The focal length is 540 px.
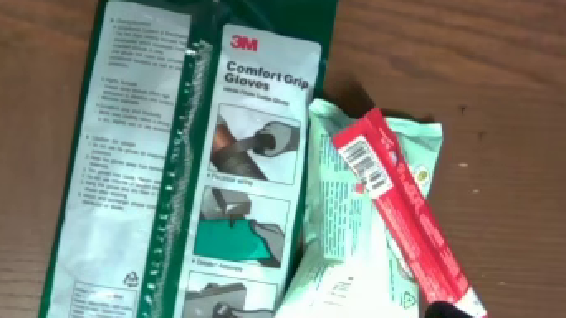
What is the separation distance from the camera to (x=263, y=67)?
0.31 m

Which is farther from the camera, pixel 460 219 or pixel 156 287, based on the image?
pixel 460 219

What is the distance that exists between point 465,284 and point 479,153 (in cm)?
8.2

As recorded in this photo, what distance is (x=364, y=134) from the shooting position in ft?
0.97

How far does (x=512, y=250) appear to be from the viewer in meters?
0.36

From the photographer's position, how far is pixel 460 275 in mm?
327

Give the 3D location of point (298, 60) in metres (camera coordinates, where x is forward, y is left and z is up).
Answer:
(0.319, -0.008, 0.058)

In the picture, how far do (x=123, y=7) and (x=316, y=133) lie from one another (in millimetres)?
132

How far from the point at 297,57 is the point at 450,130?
0.11m

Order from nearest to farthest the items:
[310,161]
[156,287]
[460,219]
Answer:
1. [156,287]
2. [310,161]
3. [460,219]

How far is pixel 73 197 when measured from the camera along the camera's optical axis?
11.04 inches

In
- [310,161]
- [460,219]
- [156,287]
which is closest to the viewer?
[156,287]

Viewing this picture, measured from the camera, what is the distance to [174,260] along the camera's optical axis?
11.46 inches

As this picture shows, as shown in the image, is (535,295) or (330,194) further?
(535,295)

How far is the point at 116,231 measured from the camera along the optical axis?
0.931 feet

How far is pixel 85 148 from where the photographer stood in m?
0.28

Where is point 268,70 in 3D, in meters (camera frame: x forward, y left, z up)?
(0.313, 0.009, 0.051)

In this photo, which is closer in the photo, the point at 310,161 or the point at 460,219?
the point at 310,161

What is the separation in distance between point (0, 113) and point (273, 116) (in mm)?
156

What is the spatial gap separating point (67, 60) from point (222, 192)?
0.12 m

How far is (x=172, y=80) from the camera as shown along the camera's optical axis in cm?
29.6

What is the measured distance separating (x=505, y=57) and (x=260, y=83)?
16.3 centimetres

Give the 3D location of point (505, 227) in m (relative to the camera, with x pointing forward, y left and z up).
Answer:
(0.359, -0.135, -0.042)
